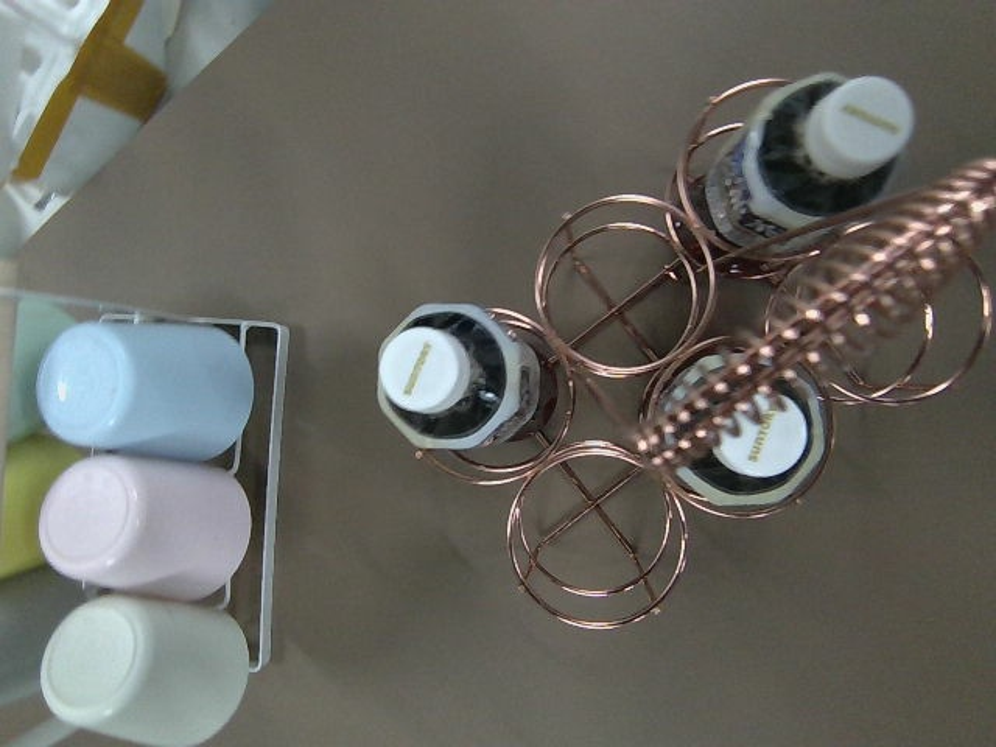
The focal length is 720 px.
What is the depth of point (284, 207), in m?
0.479
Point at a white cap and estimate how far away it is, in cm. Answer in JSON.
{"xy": [859, 125], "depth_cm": 26.0}
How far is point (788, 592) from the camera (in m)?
0.437
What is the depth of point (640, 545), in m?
0.448
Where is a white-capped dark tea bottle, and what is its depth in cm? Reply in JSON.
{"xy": [461, 385], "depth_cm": 29.2}
